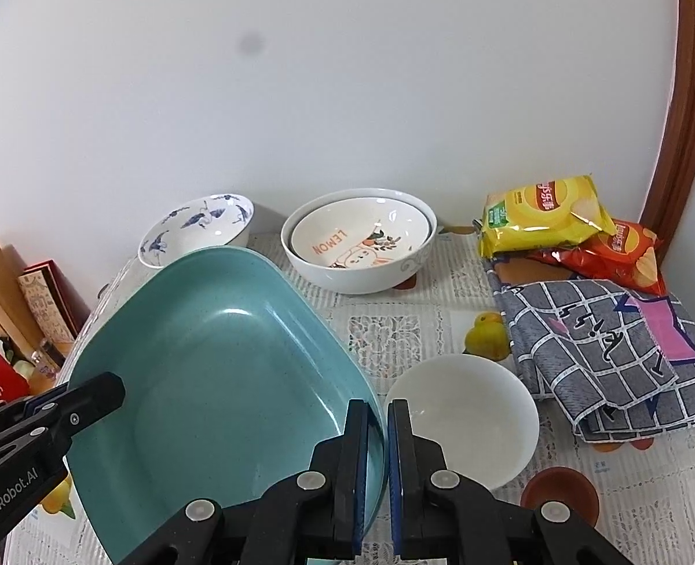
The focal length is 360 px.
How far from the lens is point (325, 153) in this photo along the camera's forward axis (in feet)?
1.65

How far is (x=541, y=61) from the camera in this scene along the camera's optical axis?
37.8 centimetres

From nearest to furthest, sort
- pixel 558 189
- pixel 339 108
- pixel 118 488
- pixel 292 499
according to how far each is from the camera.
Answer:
pixel 292 499
pixel 118 488
pixel 558 189
pixel 339 108

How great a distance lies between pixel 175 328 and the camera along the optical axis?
0.16 m

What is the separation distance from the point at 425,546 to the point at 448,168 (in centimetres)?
51.6

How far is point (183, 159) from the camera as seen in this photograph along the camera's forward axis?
1.689 ft

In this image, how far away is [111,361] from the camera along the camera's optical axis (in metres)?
0.14

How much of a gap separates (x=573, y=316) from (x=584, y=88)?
13.86 inches

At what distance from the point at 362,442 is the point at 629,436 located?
318mm

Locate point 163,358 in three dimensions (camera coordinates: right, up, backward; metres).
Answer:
(-0.091, -0.035, -0.156)

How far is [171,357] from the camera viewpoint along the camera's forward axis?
0.16m

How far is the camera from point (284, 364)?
0.478 ft

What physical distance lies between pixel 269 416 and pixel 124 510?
93 millimetres

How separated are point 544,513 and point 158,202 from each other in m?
0.66

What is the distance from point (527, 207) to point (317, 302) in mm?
298

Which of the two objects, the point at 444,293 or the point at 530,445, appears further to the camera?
the point at 444,293

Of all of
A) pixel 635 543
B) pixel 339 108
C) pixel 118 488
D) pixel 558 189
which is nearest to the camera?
pixel 118 488

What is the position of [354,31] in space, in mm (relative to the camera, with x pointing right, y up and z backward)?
(2, 335, -390)

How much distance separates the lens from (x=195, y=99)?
45.4cm

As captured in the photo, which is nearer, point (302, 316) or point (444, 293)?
point (302, 316)

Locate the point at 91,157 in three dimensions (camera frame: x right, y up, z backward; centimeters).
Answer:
(-47.4, 24.1, -50.5)

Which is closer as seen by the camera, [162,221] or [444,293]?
[444,293]

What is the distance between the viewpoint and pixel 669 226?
17.22 inches
